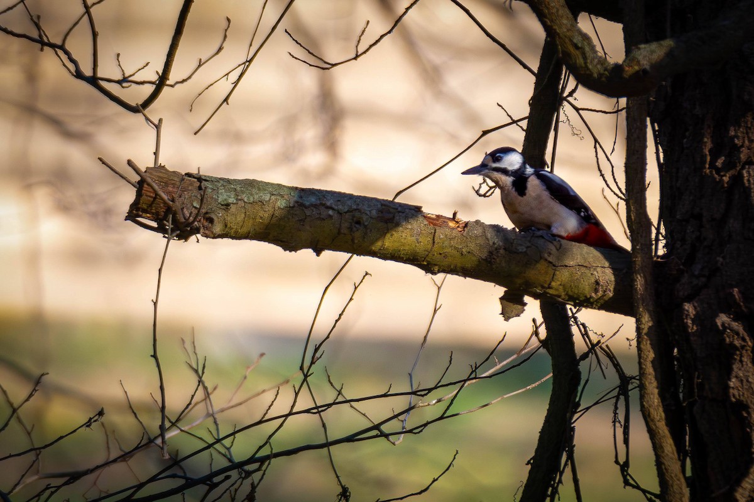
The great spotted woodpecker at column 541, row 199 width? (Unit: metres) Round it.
About 0.08 metres, judging by the image.
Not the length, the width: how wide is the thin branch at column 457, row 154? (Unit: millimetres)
Probably around 4 millimetres.
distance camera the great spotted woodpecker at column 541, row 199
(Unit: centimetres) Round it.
Depth: 107 centimetres.
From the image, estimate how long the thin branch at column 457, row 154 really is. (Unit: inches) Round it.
I'd guess 7 inches.
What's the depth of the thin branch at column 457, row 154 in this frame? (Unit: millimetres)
The camera is 984 millimetres from the thin branch at column 457, row 154.
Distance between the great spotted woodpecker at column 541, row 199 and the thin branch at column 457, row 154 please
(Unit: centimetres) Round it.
Straight line: 15 centimetres.
